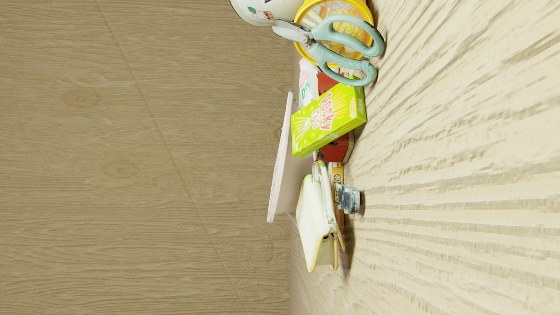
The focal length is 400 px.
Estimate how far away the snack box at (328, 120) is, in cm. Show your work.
Opposite edges: (291, 137), (363, 95)
Physical size ~ 14.2 cm
Apparent size = sqrt((363 - 291)**2 + (137 - 95)**2) = 83 px
Depth = focal length * physical size / apparent size = 400 * 14.2 / 83 = 68.4 cm
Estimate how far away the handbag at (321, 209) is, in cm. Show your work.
Opposite edges: (313, 163), (336, 270)
Physical size ~ 20.0 cm
Apparent size = sqrt((336 - 313)**2 + (270 - 163)**2) = 109 px
Depth = focal length * physical size / apparent size = 400 * 20.0 / 109 = 73.4 cm
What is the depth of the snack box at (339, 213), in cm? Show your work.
Opposite edges: (337, 162), (339, 229)
Physical size ~ 13.8 cm
Apparent size = sqrt((339 - 337)**2 + (229 - 162)**2) = 67 px
Depth = focal length * physical size / apparent size = 400 * 13.8 / 67 = 82.4 cm
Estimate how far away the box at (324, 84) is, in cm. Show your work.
Opposite edges: (325, 74), (326, 162)
Physical size ~ 17.1 cm
Apparent size = sqrt((326 - 325)**2 + (162 - 74)**2) = 88 px
Depth = focal length * physical size / apparent size = 400 * 17.1 / 88 = 77.7 cm
